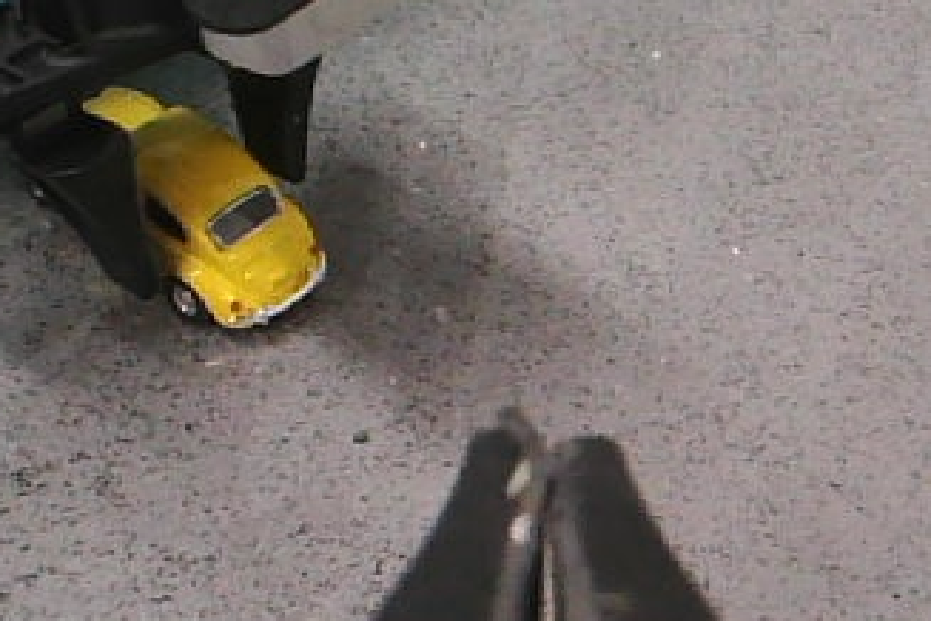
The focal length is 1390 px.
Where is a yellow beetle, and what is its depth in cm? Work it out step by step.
Location: (234, 237)
Edge pixels: (171, 107), (267, 320)
Span in the image = sqrt((267 - 171)**2 + (320 - 107)**2) = 234 px
Actual span ~ 7.4 cm
Depth = focal length * actual span / span in the image = 1390 * 7.4 / 234 = 44.0 cm
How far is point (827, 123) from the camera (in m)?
0.557
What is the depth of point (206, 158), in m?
0.427
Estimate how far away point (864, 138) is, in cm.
55.5
